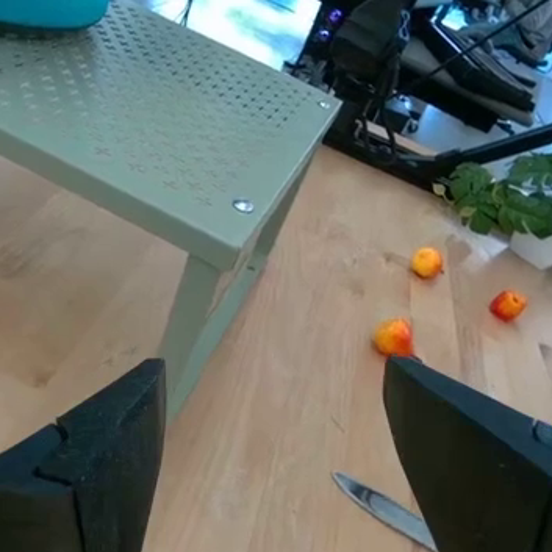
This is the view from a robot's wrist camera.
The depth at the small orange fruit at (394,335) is 0.40 metres.
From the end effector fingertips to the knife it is 0.24 metres.
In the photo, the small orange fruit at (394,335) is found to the right of the gripper.
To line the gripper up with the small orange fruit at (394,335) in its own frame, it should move 0.12 metres right and 0.12 metres down.
